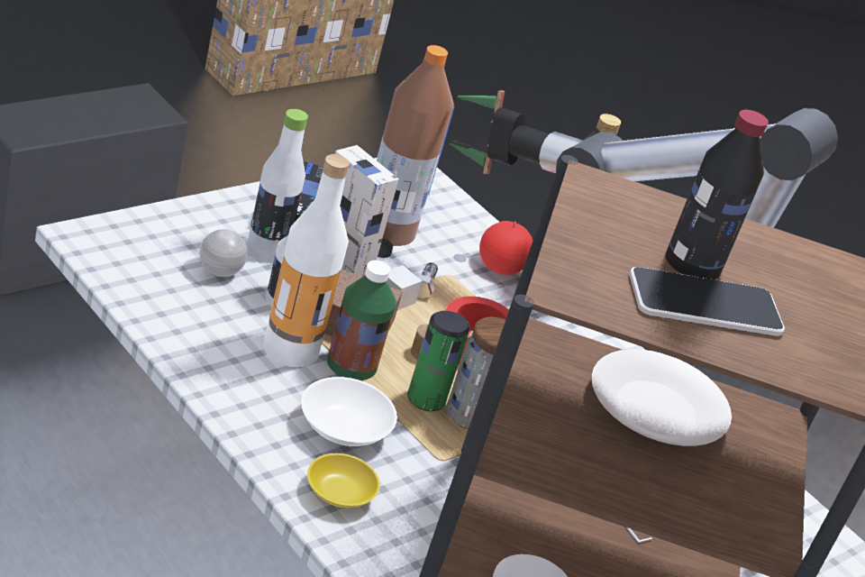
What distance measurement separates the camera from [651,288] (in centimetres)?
157.5

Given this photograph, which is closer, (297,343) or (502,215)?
(297,343)

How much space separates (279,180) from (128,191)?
4.177 ft

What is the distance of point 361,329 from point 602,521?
15.44 inches

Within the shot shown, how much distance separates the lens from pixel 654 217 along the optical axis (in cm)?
170.8

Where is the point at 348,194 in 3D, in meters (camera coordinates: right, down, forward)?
(-0.118, -0.132, 2.193)

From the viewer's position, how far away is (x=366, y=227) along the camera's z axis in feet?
7.164

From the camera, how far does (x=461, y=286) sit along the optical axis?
2318mm

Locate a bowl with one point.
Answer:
(348, 411)

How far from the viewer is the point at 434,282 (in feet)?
7.572

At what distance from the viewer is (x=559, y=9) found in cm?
521.0

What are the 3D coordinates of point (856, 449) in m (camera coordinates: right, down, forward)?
(0.979, 0.371, 3.621)

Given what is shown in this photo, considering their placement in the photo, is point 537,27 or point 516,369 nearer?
point 516,369

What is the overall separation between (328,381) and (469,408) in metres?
0.186

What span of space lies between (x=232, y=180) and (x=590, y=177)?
225.1 cm

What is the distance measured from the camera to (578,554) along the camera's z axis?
1.903m

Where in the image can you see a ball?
[223, 252]

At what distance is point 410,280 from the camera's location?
2223 millimetres

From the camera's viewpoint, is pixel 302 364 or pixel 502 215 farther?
pixel 502 215
